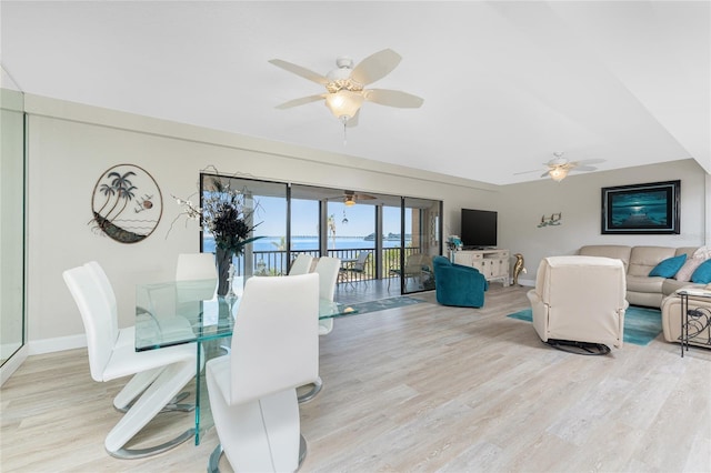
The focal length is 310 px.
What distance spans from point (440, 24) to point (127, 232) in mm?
3698

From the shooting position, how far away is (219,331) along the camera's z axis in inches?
64.9

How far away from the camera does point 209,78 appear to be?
259 centimetres

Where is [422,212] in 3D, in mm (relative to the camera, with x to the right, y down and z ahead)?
(1485, -528, 6758)

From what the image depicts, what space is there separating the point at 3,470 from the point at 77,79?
112 inches

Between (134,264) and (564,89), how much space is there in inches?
186

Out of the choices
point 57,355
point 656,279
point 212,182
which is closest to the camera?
point 57,355

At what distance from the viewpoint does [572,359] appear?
2.99 metres

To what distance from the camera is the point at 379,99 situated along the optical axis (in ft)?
7.86

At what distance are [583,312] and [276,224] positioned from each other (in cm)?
394

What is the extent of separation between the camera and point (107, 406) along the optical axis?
2152 millimetres

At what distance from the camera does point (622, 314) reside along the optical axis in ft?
9.85

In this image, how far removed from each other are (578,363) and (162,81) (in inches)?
179

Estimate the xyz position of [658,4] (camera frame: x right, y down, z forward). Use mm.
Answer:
(1313, -1004, 1326)

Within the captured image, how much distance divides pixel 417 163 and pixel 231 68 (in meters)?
3.84

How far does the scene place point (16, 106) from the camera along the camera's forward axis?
9.24 ft

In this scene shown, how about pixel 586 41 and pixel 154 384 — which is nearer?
pixel 586 41

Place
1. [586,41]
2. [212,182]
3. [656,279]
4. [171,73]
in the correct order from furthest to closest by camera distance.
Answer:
[656,279], [212,182], [171,73], [586,41]

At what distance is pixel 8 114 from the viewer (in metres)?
2.70

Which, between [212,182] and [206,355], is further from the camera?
[212,182]

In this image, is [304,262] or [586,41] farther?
[304,262]

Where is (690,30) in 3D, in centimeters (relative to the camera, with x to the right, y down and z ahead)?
(162, -100, 148)

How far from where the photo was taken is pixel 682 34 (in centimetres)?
151
